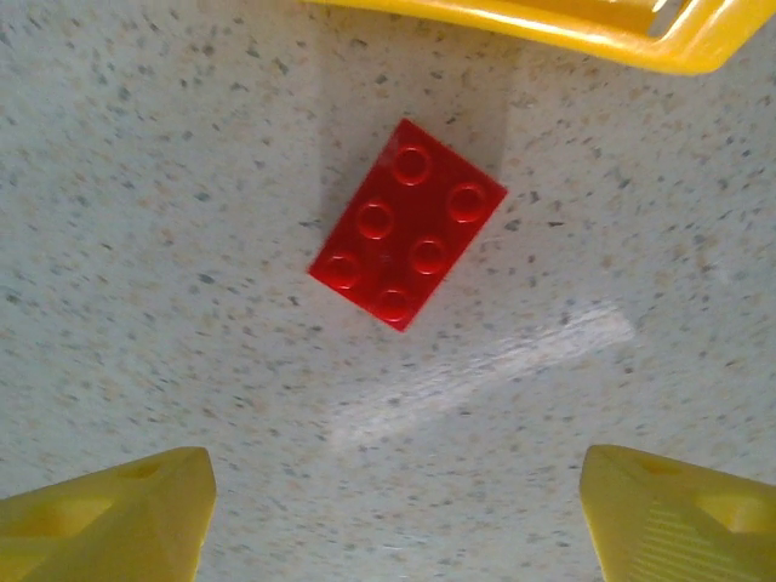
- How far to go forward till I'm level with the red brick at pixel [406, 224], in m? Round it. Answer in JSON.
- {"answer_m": 0.05}
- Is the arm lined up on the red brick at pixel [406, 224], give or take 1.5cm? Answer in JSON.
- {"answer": false}
